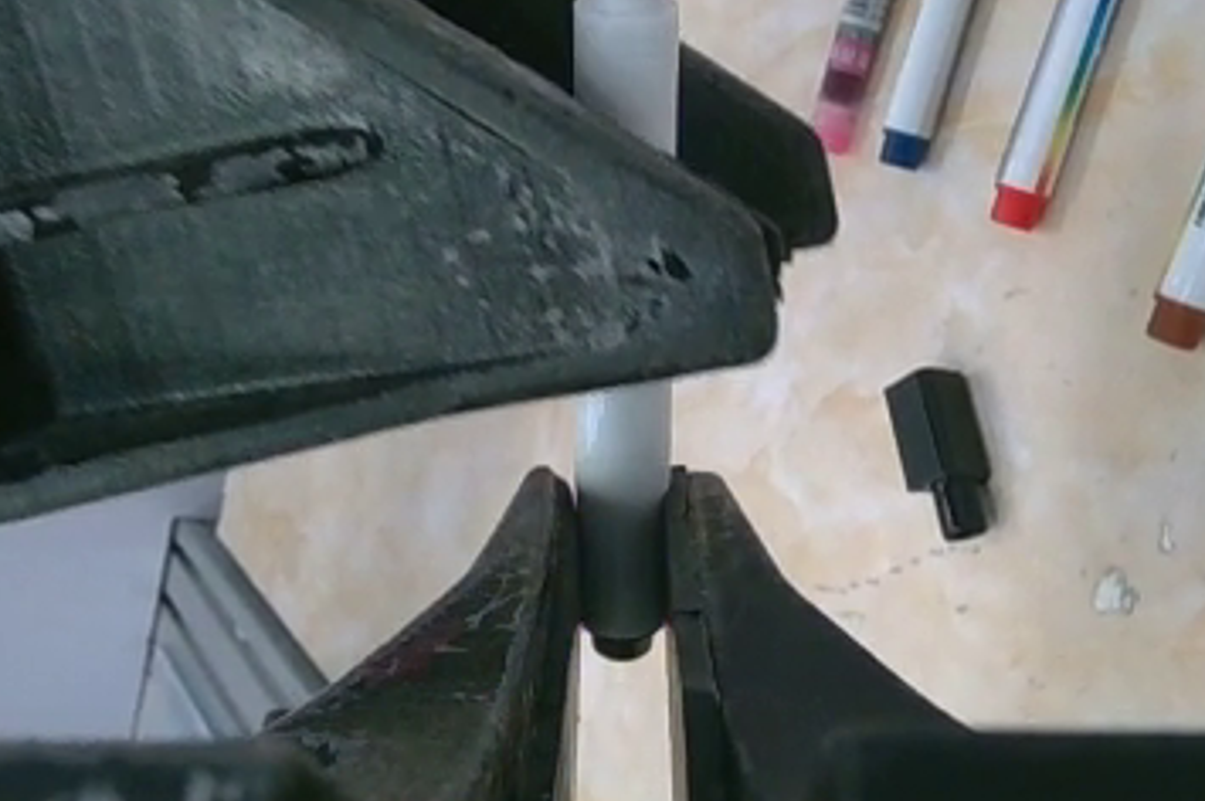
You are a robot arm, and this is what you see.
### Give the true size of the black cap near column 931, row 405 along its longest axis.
I'd put the black cap near column 931, row 405 at 3cm.

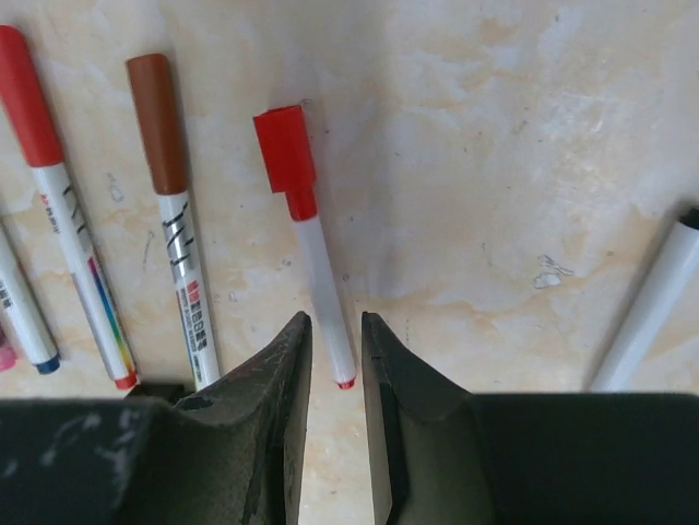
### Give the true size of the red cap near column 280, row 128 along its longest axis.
I'd put the red cap near column 280, row 128 at 3cm.

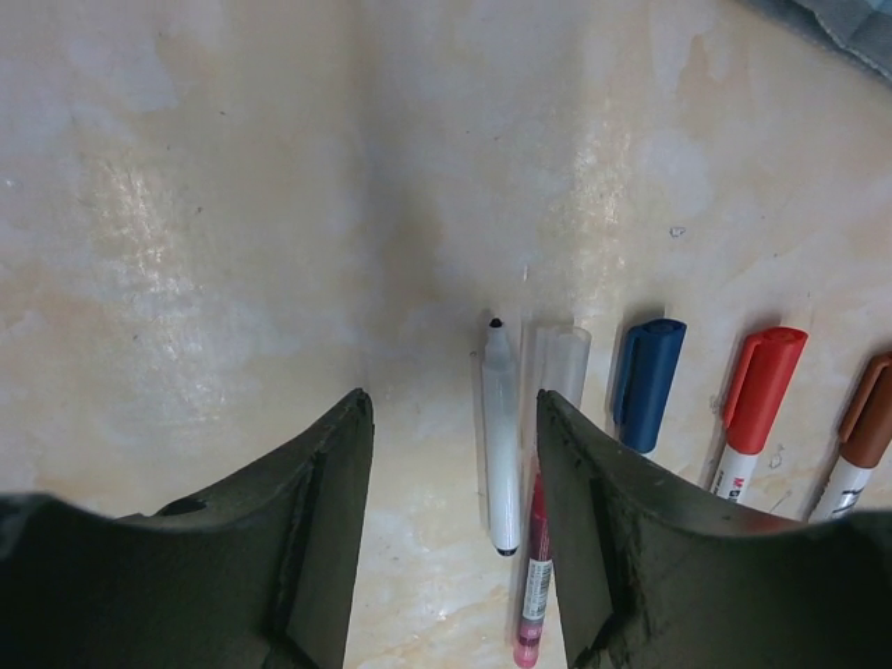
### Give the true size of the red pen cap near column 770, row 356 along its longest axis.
I'd put the red pen cap near column 770, row 356 at 4cm.

